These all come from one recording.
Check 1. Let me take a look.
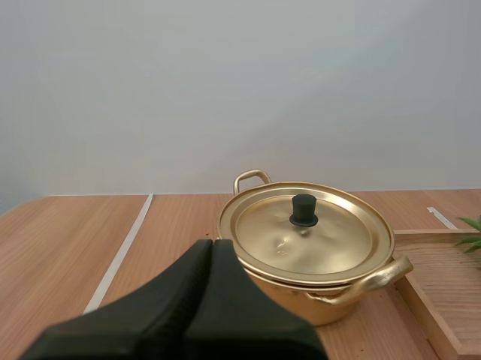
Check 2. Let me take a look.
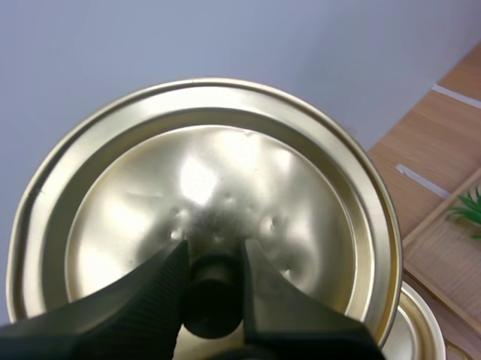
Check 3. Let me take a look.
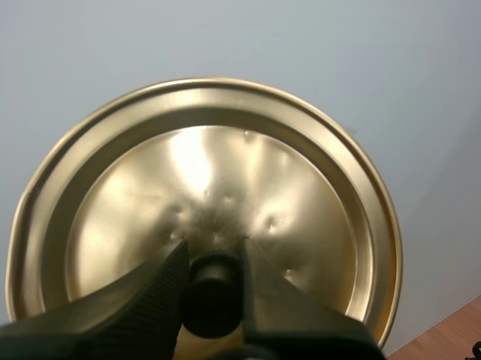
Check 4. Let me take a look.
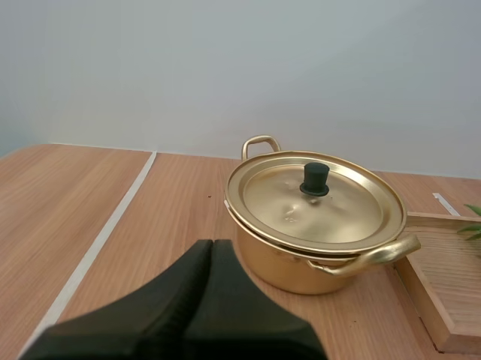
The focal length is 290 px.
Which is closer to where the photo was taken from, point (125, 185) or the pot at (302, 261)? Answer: The pot at (302, 261)
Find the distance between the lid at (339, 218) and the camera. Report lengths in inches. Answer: Roughly 10.0 inches
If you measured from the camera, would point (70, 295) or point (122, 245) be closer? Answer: Point (70, 295)
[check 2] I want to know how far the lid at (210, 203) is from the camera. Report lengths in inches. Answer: Roughly 5.8 inches
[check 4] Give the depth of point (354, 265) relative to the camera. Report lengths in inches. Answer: Roughly 8.4 inches
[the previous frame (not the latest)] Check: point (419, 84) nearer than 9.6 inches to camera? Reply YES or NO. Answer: NO
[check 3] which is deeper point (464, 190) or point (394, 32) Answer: Point (464, 190)
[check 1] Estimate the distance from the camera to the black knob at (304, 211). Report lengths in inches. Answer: Roughly 10.9 inches
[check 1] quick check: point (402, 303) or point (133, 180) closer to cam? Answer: Point (402, 303)
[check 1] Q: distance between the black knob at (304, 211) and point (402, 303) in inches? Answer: Roughly 5.5 inches
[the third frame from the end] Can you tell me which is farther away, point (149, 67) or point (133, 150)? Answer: Point (149, 67)
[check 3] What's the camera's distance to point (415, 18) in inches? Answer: Roughly 12.8 inches
